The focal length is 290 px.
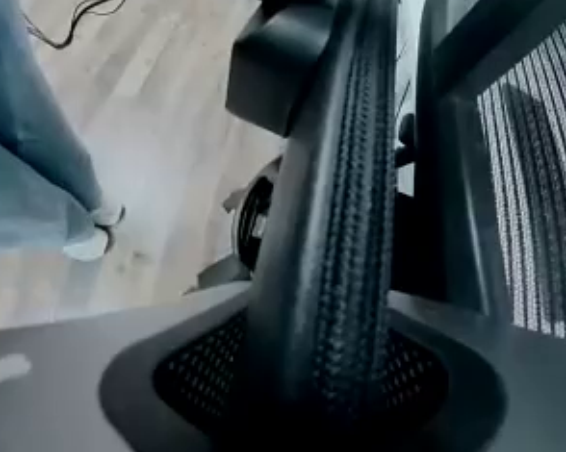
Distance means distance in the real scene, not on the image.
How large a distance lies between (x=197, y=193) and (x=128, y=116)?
40.6cm

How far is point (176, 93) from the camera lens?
1.069m

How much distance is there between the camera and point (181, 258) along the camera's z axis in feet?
3.266

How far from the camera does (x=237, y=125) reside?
1.129 m

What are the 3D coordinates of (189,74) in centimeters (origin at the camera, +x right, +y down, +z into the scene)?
(-41.4, -62.5, 109.7)

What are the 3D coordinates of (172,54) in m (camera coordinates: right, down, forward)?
(-0.505, -0.717, 1.084)

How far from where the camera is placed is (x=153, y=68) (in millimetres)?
1051

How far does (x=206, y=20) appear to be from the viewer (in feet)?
3.808

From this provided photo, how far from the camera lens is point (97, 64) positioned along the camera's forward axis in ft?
3.193

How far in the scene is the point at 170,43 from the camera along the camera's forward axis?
1.088m

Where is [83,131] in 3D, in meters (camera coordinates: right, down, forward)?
(-0.746, -0.306, 0.935)

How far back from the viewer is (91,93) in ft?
3.143

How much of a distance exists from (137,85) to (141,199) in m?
0.472

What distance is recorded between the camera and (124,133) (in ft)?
3.231
